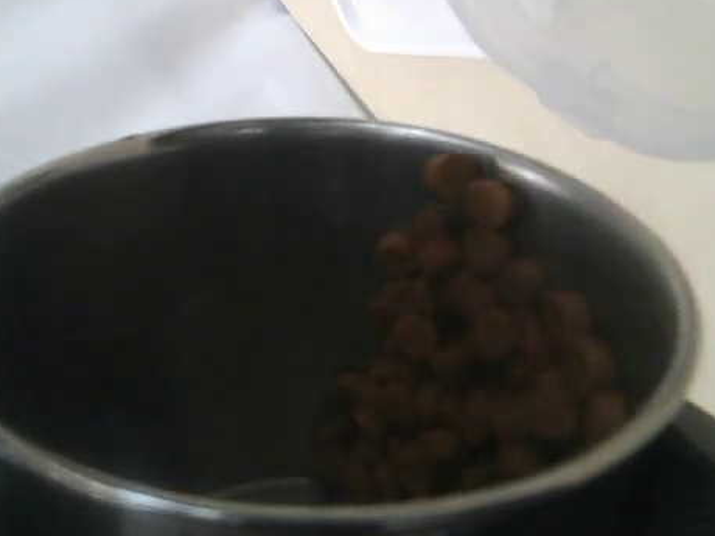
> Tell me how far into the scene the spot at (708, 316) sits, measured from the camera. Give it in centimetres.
39.6 centimeters
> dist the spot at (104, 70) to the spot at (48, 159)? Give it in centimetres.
7.9 centimeters
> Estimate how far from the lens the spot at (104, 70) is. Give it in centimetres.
54.9 centimeters
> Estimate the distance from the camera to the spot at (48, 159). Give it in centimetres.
52.6 centimeters
